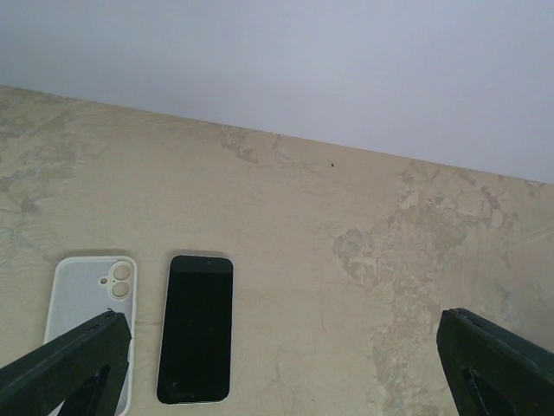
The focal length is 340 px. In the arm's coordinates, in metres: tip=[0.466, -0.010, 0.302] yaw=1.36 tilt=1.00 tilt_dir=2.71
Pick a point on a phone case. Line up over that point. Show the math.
Phone case: at (89, 283)
Going straight down, the gripper lands at: (191, 381)
Offset right in the image ≈ -0.111 m
Offset up in the image ≈ 0.087 m
Image right, in the arm's axes = (cos(yaw), sin(yaw)) = (cos(1.36), sin(1.36)) = (0.209, 0.978)
Image up, in the arm's axes = (-sin(yaw), cos(yaw)) = (-0.978, 0.209)
Move = offset right × image right + offset up × image up = -0.111 × (0.209, 0.978) + 0.087 × (-0.978, 0.209) = (-0.108, -0.090) m
New position = tip + move = (0.466, -0.010) + (-0.108, -0.090) = (0.358, -0.100) m
Length of the move = √((-0.108)² + (-0.090)²) = 0.141 m
Lined up before moving (within 0.02 m)? 0.141 ≥ 0.02, so no
